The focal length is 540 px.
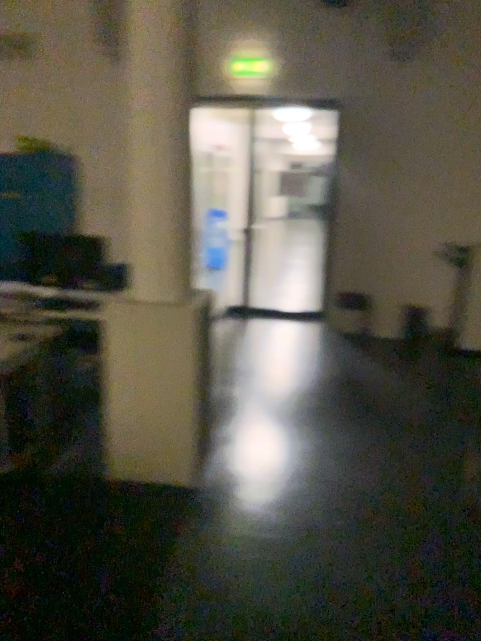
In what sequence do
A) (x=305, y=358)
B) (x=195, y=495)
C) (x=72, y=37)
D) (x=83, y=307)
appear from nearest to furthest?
1. (x=72, y=37)
2. (x=195, y=495)
3. (x=83, y=307)
4. (x=305, y=358)

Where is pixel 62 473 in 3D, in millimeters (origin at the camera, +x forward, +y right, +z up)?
(2867, -934, -844)

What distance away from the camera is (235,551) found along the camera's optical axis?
2320mm

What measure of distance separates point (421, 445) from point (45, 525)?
2163mm

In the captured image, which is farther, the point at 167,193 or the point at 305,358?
the point at 305,358

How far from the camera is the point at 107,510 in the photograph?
2.58m

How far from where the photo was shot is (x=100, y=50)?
95.0 inches

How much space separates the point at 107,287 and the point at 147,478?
3.41 feet

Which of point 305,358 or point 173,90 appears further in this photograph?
point 305,358

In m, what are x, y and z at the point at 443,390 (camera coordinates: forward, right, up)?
(4.16, 1.56, -0.59)

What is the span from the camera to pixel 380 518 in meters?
2.58

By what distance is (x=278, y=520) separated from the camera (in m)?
2.53

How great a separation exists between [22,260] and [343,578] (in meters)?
2.27

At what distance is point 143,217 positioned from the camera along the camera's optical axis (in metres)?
2.62

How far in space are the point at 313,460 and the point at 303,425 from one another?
456mm

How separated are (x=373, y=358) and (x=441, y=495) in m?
2.20

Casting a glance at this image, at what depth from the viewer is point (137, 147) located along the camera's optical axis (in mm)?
2535

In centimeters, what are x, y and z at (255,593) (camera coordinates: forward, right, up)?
(209, 6, -108)

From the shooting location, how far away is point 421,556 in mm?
2322

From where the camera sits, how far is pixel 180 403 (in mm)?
2775

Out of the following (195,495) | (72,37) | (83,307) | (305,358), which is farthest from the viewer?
(305,358)

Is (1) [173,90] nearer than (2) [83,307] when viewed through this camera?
Yes

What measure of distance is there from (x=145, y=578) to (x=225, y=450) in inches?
41.6
